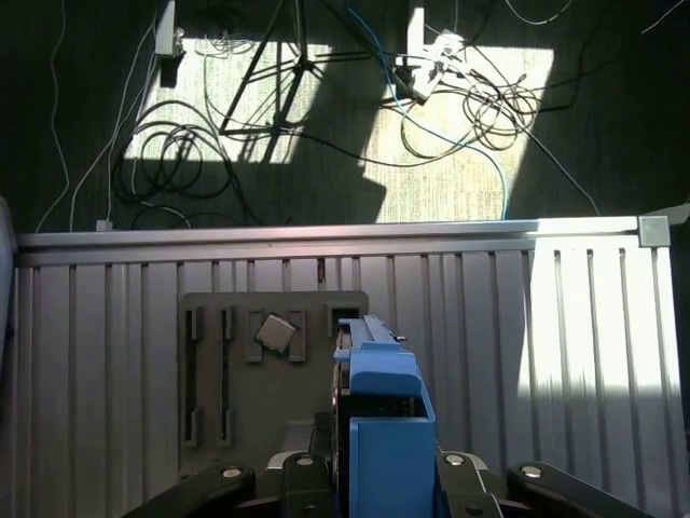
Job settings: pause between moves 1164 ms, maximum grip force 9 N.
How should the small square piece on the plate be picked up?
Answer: Grip it gently by its opposite edges and avoid pressing on or scraping its flat faces.
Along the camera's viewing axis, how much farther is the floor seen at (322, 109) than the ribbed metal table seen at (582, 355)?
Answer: The gap is 86.9 cm.
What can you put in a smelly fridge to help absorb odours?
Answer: An open box of baking soda
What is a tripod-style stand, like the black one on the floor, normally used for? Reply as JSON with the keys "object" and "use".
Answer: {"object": "tripod-style stand", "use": "holding equipment such as a camera or light steady"}
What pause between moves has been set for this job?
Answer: The pause between moves is set to 1164 ms.
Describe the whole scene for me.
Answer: A gripper with a blue part reaches over a ribbed metal work surface, where a grey plate with slots holds a small square piece. Beyond the table, loose cables and the legs of a black stand lie on a floor lit by patches of sunlight.
